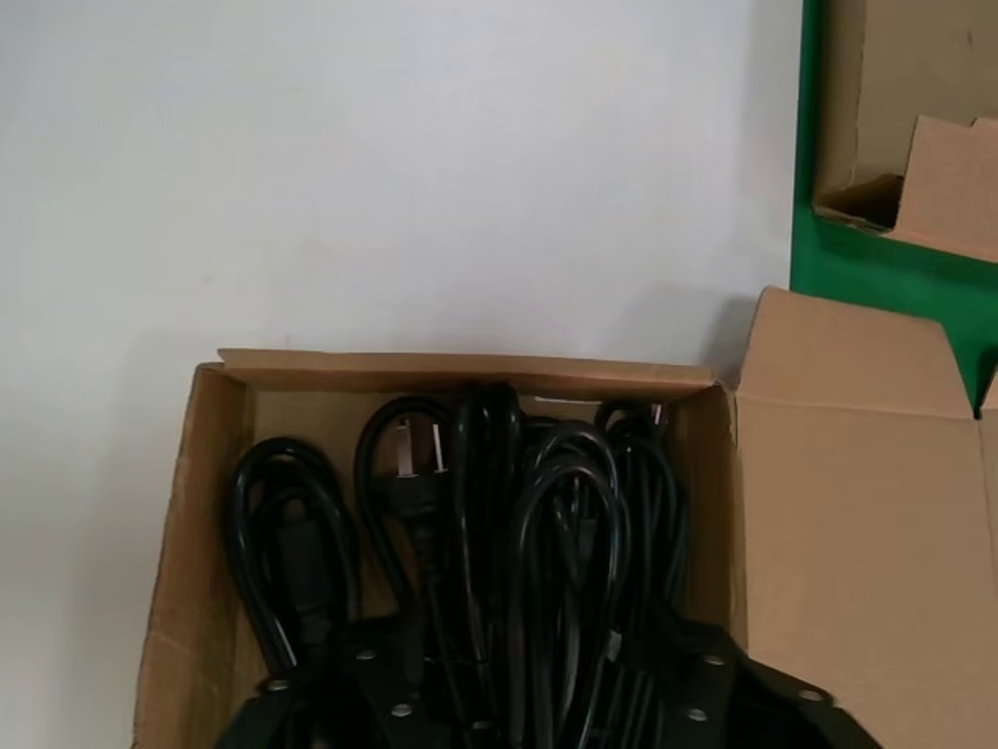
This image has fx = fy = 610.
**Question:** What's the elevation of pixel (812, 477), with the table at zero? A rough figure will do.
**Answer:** 4 cm

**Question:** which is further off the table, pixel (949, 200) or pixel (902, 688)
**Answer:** pixel (949, 200)

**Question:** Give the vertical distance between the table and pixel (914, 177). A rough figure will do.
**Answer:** 5 cm

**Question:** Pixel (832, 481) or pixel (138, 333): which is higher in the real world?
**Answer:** pixel (832, 481)

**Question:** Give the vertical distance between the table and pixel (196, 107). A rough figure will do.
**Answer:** 0 cm

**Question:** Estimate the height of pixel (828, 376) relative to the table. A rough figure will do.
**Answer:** 3 cm

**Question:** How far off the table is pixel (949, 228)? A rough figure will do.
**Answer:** 5 cm

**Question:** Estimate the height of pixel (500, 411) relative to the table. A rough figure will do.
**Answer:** 3 cm

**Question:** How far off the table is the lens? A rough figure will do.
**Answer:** 26 cm

